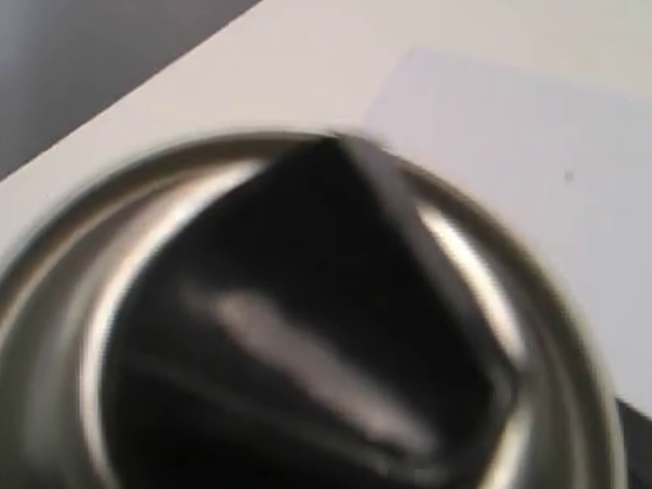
Work out how far the point at (289, 35) is from the camera's viewpoint. Answer in millimetres. Number only.
408

In terms of depth, which comes first from the camera: the point at (516, 176) or the point at (47, 100)?
point at (516, 176)

Is the point at (302, 78) nearer the camera than the point at (611, 294), or is it the reverse?
point at (611, 294)

Please tell me the depth of the point at (301, 40) as seen from the camera. Answer in millimetres. Number only.
404

Depth of the point at (264, 93) from the viewer? Answer in millimetres. Number only.
392

I need the actual distance from the point at (611, 294) to the point at (302, 78), not the on-screen one. Answer in millimetres. Number only.
173

